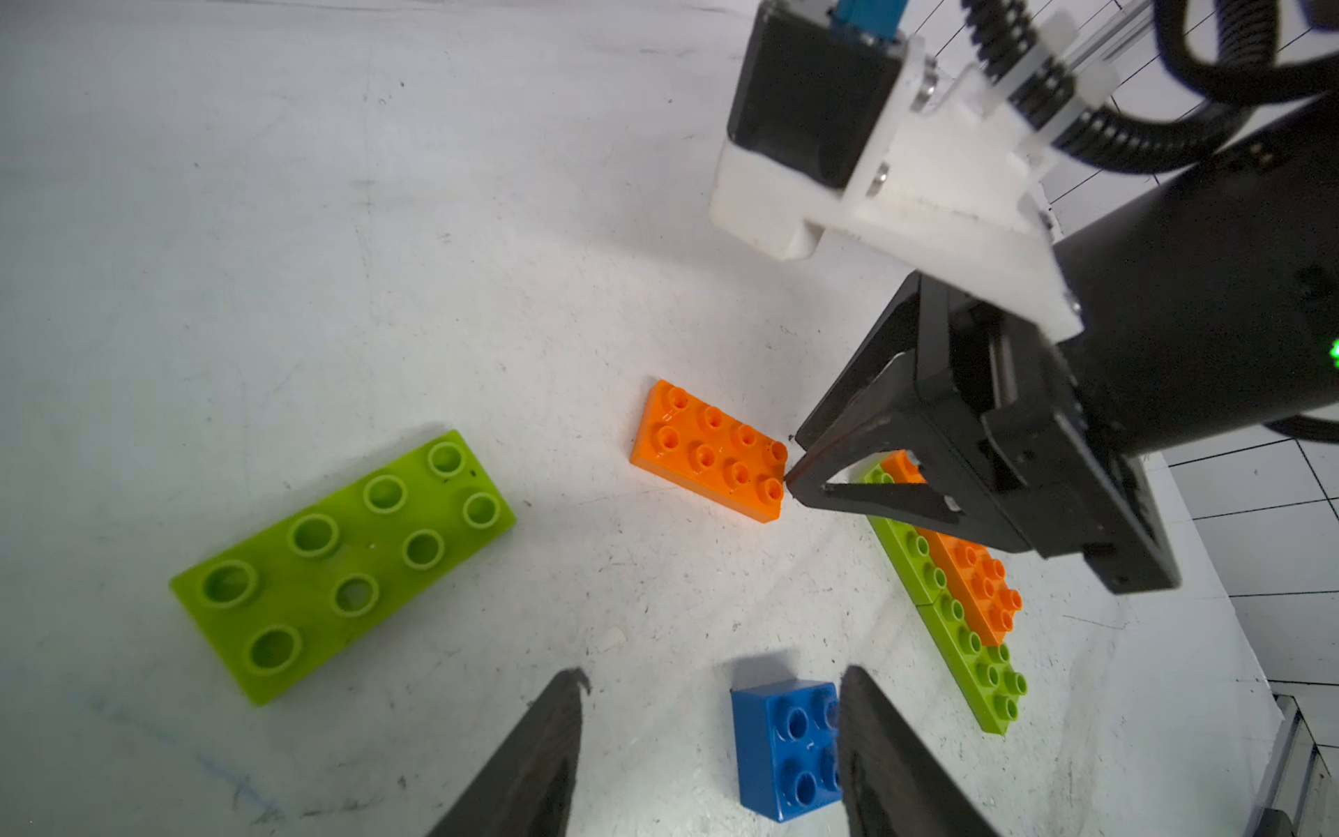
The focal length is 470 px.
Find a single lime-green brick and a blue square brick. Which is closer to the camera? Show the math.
Single lime-green brick: pixel (339, 566), depth ~ 11.0 cm
Blue square brick: pixel (785, 746), depth ~ 14.6 cm
Comparison: 11.0 < 14.6
Answer: single lime-green brick
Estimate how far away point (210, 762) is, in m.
0.097
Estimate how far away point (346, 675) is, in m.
0.112
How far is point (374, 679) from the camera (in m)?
0.115
